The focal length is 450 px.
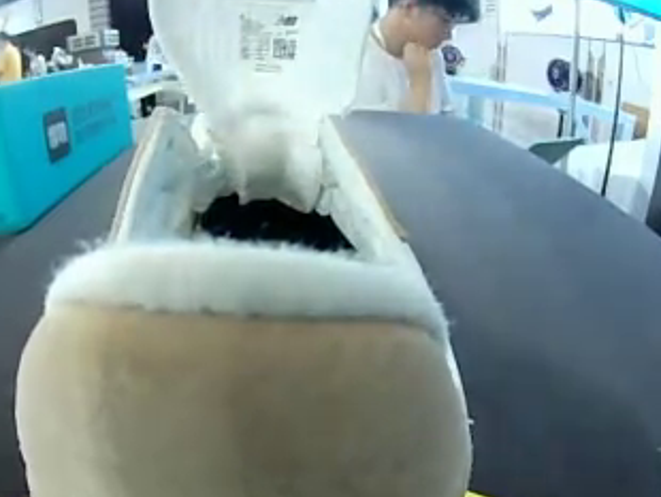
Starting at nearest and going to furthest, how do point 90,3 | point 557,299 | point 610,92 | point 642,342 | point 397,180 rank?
point 642,342 < point 557,299 < point 397,180 < point 610,92 < point 90,3

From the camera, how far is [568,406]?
182mm

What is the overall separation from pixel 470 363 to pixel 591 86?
378.9 cm

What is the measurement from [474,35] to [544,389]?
5.23m

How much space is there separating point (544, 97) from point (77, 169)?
213.1 cm

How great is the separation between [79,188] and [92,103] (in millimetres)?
130

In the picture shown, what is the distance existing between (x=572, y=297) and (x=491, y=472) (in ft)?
0.56

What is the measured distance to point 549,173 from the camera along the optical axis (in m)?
0.58

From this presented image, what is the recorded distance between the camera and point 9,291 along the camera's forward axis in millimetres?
252

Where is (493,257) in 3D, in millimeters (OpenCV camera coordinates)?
(121, 3, 320)

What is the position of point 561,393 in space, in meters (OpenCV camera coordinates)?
(0.114, 0.065, 0.190)

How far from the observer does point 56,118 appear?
0.41 meters

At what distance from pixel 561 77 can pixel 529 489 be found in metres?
3.91

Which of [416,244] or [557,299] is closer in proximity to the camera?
[557,299]

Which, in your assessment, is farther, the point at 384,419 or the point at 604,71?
the point at 604,71

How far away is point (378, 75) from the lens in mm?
1234

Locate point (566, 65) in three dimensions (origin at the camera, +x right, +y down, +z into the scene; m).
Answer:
(1.965, -1.556, 3.148)

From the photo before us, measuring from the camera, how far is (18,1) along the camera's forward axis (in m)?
4.77

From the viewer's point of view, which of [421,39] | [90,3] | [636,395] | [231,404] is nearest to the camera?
[231,404]

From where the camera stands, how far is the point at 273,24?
154 mm

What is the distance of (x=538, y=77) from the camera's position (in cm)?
364.1

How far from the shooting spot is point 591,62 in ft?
9.94

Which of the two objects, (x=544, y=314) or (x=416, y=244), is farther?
(x=416, y=244)
